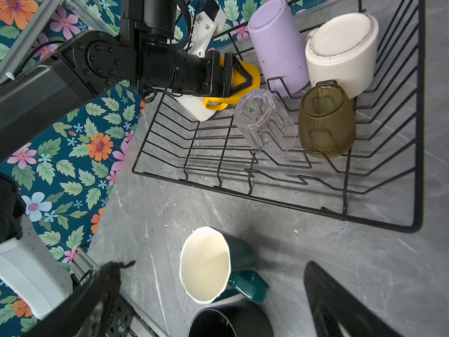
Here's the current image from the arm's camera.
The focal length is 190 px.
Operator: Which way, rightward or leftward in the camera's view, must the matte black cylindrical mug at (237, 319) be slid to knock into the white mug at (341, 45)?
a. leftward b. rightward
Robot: b. rightward
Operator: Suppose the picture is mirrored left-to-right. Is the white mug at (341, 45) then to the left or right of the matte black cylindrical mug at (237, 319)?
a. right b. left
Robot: b. left
